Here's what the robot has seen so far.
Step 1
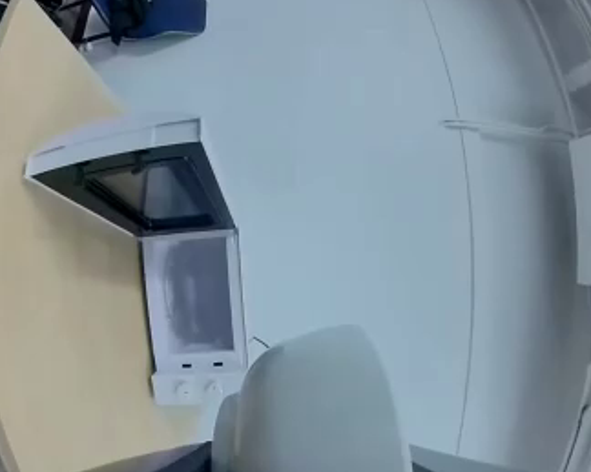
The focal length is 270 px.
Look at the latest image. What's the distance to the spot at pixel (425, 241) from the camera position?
126 cm
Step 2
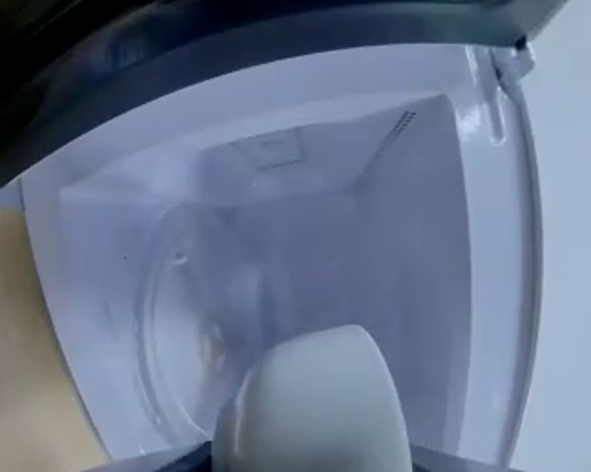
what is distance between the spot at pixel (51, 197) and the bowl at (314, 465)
15 cm
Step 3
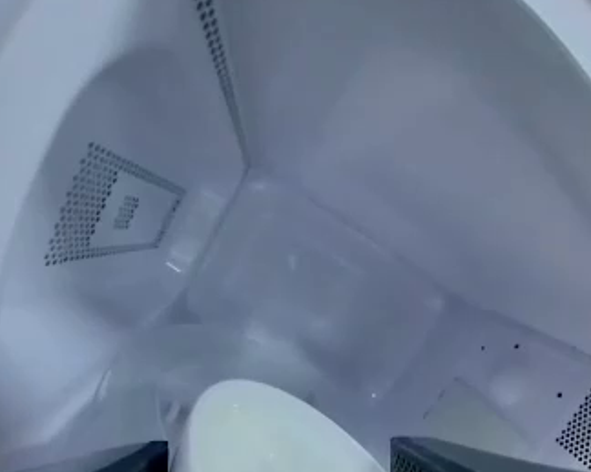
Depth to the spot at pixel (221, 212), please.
27 cm
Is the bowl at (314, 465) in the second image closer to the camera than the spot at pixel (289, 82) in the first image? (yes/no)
yes
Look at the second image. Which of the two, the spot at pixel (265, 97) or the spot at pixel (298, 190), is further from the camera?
the spot at pixel (298, 190)
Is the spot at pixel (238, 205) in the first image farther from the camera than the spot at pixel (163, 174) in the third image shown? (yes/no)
yes
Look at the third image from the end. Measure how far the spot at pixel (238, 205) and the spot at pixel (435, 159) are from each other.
97 cm
